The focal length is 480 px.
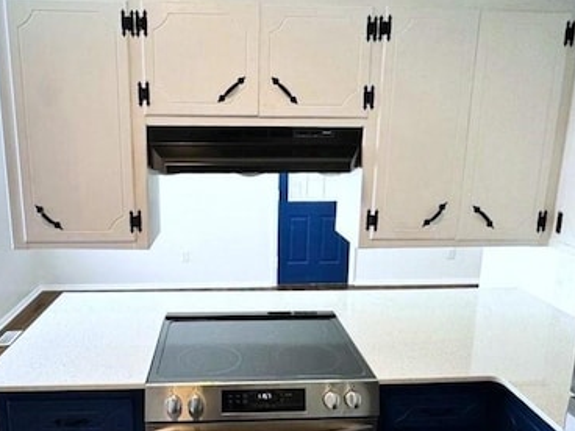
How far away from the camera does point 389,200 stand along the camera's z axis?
1953 mm

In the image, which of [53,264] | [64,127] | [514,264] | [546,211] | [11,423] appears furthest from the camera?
[53,264]

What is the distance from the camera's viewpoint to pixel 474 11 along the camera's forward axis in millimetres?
1885

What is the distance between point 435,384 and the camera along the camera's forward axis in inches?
63.1

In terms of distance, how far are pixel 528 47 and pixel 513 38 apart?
2.8 inches

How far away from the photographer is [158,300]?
2.17 meters

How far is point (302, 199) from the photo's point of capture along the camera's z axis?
508cm

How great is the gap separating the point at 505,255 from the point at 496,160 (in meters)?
0.74

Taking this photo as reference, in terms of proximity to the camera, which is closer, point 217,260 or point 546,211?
point 546,211

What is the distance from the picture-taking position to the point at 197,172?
186cm

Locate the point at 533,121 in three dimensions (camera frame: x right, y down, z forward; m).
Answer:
(0.95, -0.36, 1.97)

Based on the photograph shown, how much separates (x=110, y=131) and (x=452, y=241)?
1437 mm

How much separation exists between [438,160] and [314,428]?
1124 mm

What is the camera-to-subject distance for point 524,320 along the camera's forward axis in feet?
6.77

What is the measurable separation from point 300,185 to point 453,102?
3.17m

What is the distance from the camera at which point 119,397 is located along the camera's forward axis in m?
1.47

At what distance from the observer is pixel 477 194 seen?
2.00 meters

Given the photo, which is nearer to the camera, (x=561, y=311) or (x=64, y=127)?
(x=64, y=127)

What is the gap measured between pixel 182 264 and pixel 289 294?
2.97 m

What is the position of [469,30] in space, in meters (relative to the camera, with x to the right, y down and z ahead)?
(0.67, -0.69, 1.89)

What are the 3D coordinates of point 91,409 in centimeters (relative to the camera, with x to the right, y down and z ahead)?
(-63, 63, 147)

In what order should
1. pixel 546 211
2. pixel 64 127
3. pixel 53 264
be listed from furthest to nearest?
pixel 53 264
pixel 546 211
pixel 64 127
